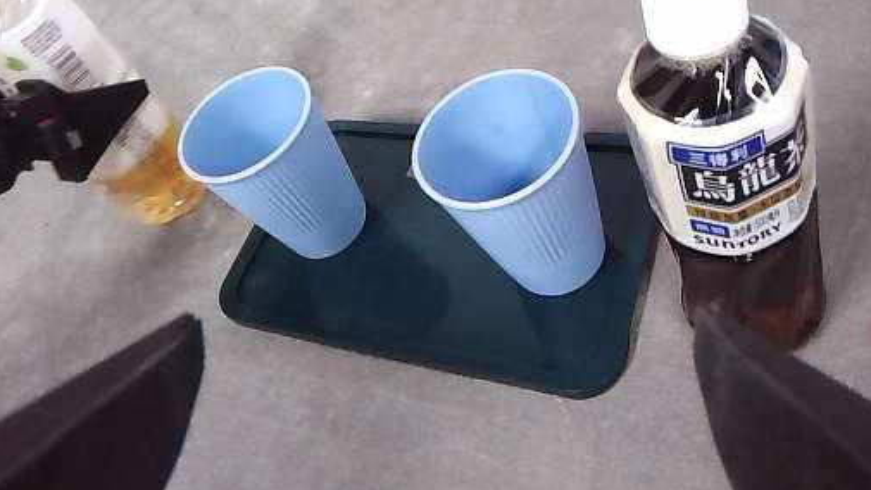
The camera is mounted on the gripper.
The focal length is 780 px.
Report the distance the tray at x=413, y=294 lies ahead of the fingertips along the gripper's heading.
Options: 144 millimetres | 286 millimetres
286 millimetres
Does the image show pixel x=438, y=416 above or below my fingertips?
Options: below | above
below
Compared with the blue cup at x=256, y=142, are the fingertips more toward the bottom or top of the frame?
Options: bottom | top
bottom
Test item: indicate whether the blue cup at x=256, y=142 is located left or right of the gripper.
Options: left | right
left
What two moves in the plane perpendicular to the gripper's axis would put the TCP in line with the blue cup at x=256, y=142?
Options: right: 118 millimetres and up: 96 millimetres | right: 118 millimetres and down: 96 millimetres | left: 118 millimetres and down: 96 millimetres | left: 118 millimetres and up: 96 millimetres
left: 118 millimetres and down: 96 millimetres
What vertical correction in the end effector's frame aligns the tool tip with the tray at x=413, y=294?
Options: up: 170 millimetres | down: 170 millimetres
down: 170 millimetres
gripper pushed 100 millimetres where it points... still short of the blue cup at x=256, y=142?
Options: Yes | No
Yes
